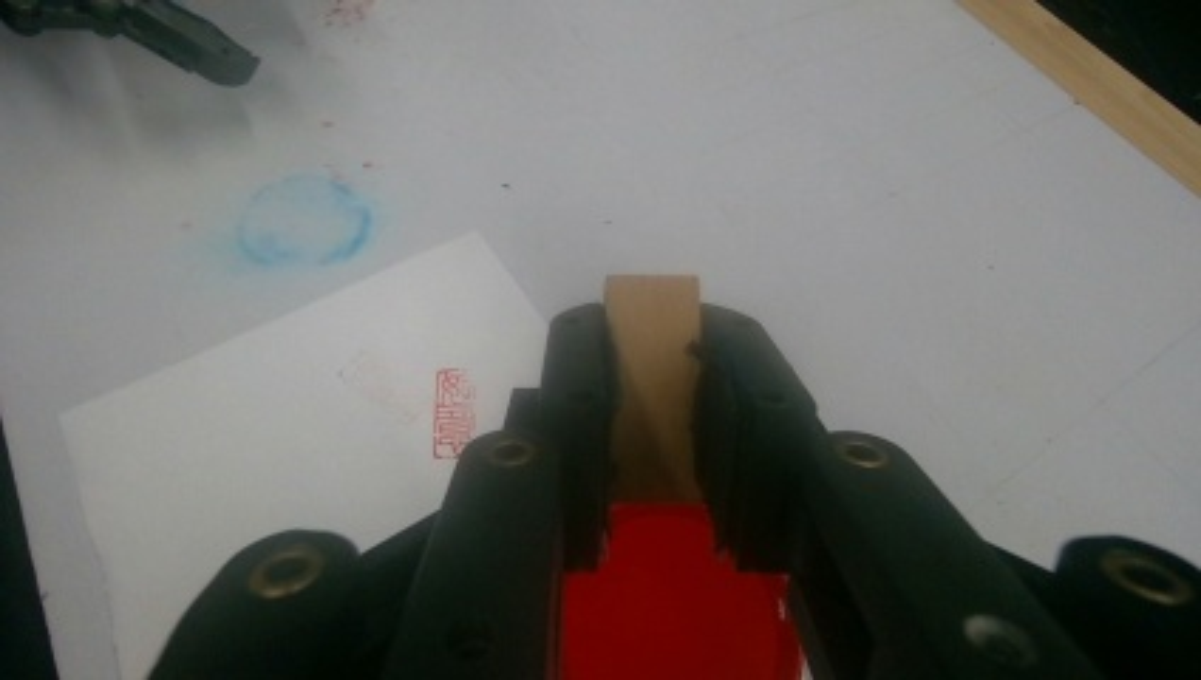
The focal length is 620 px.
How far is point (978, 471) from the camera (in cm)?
22.2
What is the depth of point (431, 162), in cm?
25.9
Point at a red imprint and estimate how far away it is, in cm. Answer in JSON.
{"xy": [454, 415], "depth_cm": 20.6}
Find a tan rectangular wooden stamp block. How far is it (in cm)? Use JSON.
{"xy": [652, 352], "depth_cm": 9.6}
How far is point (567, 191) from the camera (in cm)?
26.0
